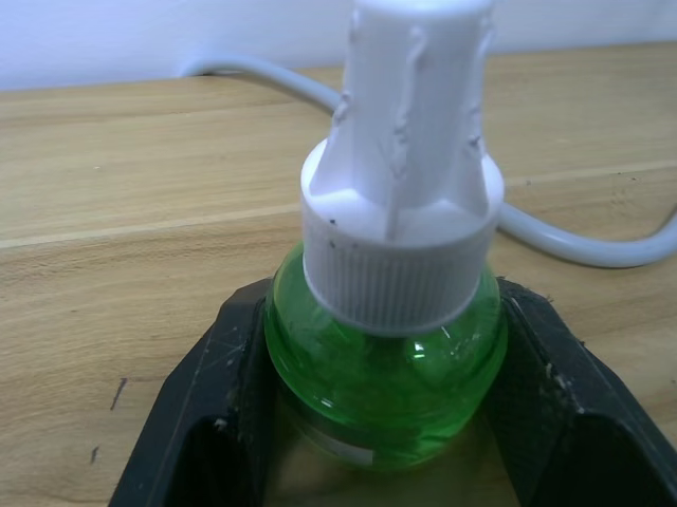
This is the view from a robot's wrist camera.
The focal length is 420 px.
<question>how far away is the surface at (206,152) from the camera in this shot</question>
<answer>Estimated at 0.148m.</answer>
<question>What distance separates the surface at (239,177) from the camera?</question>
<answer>Approximately 0.137m.</answer>
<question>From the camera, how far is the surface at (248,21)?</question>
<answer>The depth is 0.183m.</answer>
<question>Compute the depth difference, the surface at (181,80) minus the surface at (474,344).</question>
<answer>Estimated 0.123m.</answer>
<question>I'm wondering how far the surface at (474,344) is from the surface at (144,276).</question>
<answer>Estimated: 0.085m.</answer>
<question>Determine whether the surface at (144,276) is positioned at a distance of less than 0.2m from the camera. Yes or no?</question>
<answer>Yes.</answer>
